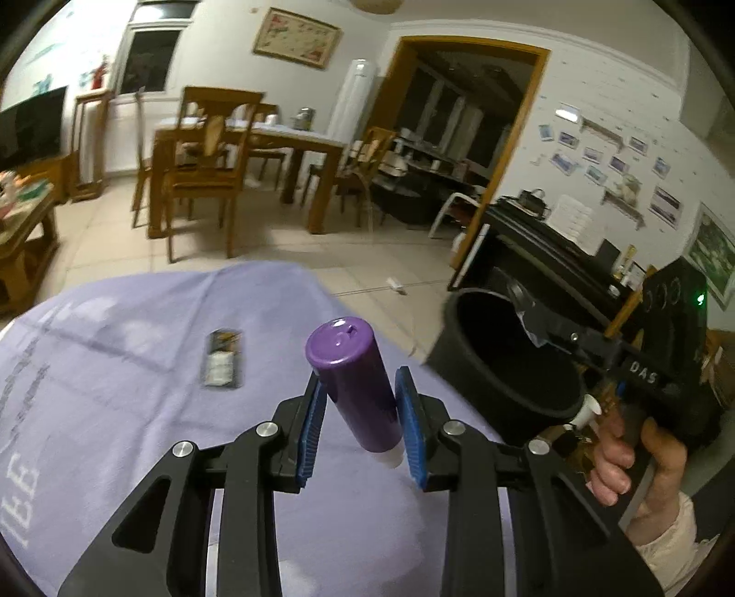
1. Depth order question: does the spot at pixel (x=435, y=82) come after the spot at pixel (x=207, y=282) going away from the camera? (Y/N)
Y
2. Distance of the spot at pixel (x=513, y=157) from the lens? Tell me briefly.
Looks like 1.88 m.
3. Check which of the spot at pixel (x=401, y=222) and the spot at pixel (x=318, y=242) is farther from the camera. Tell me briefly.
the spot at pixel (x=401, y=222)
